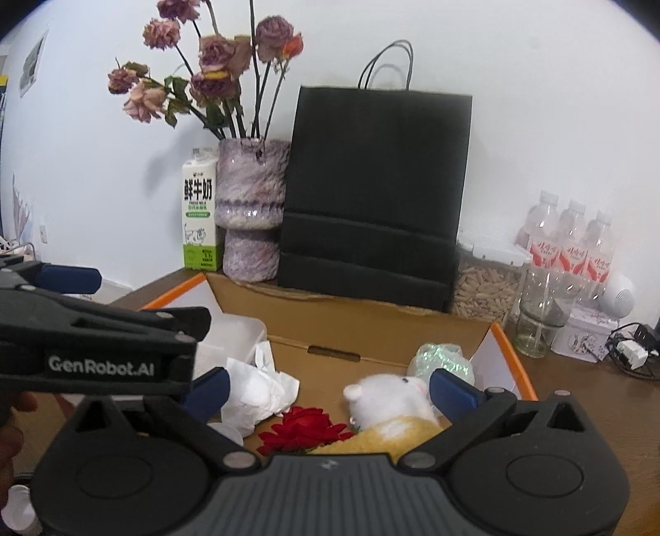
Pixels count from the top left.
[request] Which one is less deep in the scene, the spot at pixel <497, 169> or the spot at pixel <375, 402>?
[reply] the spot at pixel <375, 402>
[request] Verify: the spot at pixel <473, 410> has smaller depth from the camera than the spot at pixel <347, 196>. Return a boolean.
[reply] true
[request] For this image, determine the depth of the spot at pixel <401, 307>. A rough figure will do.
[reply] approximately 0.31 m
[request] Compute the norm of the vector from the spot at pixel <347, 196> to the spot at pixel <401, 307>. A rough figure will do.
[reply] approximately 0.19 m
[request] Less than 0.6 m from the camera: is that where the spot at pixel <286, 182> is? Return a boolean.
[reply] true
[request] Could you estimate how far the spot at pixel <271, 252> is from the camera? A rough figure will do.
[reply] approximately 0.52 m
